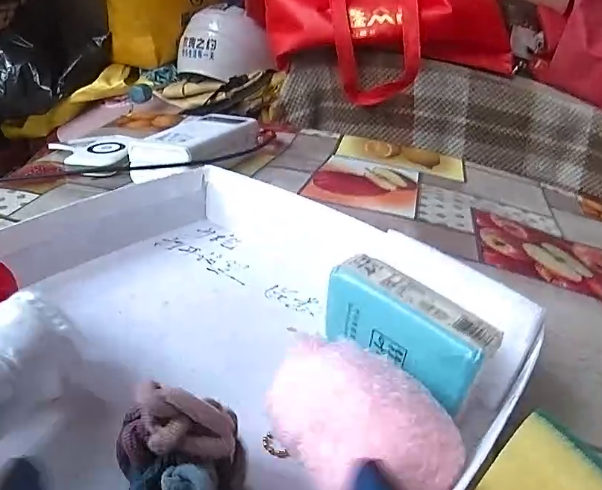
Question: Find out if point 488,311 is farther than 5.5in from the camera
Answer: Yes.

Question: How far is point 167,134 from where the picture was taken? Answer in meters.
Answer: 0.427m.

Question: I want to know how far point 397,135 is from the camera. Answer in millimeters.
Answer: 703mm.

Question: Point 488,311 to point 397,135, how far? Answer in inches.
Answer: 21.3in.

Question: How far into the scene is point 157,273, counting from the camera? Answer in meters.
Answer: 0.266m.

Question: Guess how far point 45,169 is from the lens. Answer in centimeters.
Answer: 43.5cm.

